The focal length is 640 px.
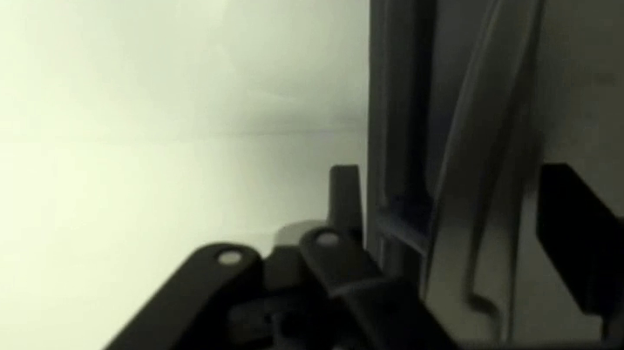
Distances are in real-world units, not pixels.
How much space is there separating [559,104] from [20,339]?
20.7cm

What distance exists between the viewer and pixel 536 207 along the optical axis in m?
0.17

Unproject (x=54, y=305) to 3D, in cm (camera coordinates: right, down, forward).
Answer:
(-9.3, 4.7, 24.0)

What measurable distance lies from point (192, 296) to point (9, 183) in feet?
0.44

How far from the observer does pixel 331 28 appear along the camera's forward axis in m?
0.19

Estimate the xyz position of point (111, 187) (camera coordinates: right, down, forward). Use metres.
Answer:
(-0.066, 0.004, 0.217)

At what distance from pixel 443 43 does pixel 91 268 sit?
5.69 inches

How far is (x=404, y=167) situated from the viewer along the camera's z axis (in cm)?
21.1

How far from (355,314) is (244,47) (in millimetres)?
117

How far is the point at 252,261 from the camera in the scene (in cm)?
11.8

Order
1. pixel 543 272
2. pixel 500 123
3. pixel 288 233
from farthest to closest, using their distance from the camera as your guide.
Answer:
pixel 288 233, pixel 543 272, pixel 500 123

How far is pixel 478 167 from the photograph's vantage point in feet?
0.46

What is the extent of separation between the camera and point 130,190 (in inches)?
8.55

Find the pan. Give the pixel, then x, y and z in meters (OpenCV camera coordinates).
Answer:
(486, 157), at (0.038, -0.004, 0.139)

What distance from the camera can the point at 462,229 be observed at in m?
0.15

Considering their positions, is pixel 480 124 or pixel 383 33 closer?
pixel 480 124

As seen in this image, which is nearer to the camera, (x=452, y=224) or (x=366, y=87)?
(x=452, y=224)

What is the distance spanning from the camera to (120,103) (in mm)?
201
